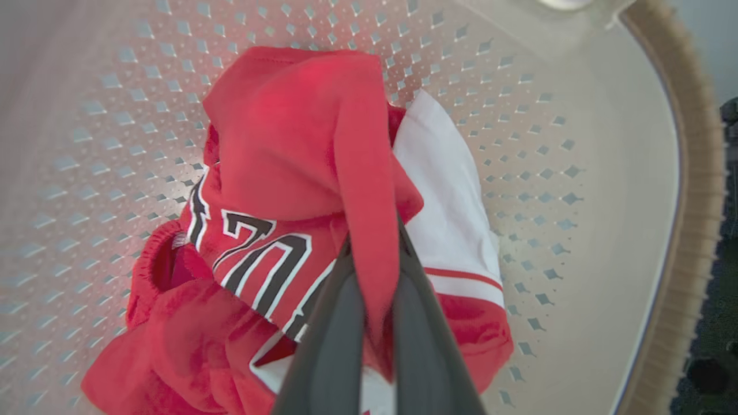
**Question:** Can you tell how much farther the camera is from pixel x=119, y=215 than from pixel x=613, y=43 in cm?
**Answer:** about 5.0 cm

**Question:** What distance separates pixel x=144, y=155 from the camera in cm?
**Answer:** about 14.0 cm

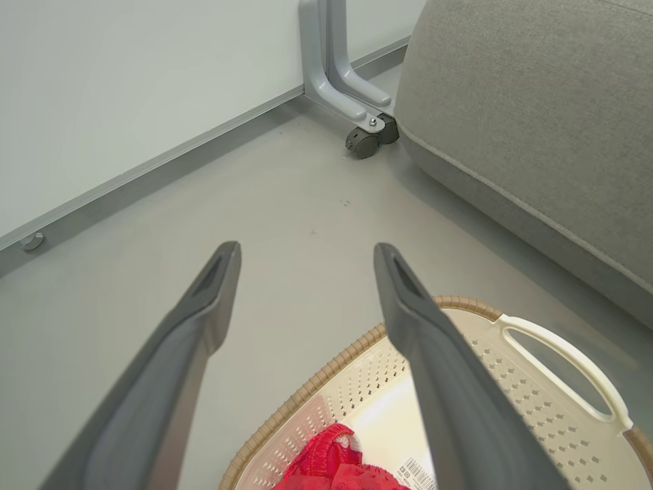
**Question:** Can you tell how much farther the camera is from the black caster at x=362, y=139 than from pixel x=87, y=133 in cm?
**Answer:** about 16.5 cm

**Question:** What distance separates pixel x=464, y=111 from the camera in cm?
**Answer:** about 40.1 cm

